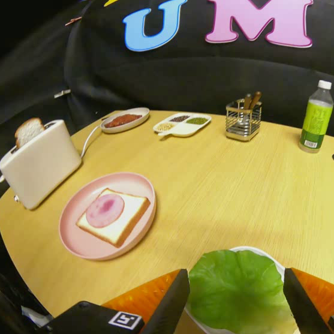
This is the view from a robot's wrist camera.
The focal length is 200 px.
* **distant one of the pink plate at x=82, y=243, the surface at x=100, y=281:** the pink plate at x=82, y=243
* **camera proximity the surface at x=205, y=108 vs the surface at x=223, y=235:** the surface at x=223, y=235
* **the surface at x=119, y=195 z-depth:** 14.1 inches
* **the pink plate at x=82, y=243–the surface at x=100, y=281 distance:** 3.3 inches
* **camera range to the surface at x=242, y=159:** 16.4 inches
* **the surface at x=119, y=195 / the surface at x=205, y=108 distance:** 21.8 inches
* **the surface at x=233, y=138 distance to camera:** 19.8 inches
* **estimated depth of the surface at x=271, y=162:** 15.3 inches
